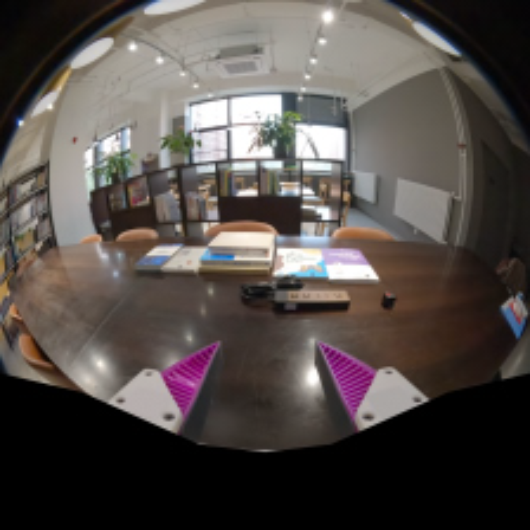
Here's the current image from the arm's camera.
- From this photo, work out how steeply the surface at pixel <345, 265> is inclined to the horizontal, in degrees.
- 1 degree
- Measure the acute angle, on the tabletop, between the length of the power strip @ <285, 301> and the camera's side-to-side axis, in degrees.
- 2 degrees
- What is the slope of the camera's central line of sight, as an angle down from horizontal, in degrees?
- 28 degrees
